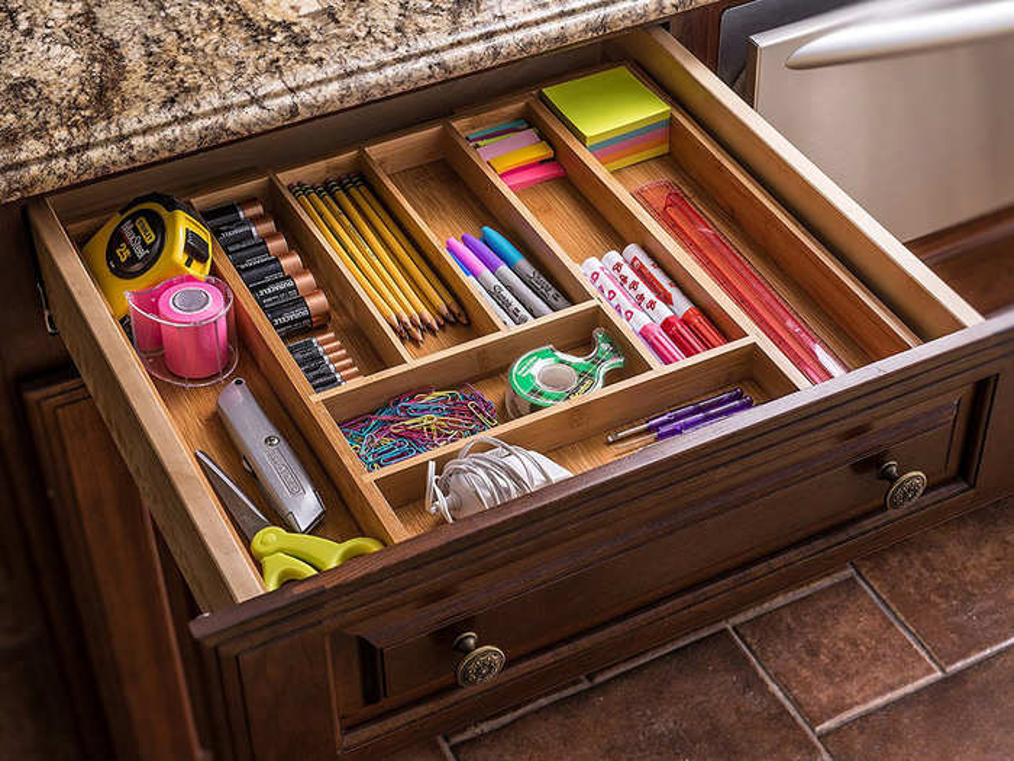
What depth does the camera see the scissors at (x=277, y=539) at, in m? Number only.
1.50
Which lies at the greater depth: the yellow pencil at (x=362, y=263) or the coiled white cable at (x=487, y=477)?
yellow pencil
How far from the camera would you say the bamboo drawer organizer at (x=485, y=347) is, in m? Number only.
1.64
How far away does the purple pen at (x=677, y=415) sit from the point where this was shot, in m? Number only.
1.61
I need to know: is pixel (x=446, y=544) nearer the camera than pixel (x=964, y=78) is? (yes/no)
Yes.
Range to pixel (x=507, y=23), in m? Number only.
1.76
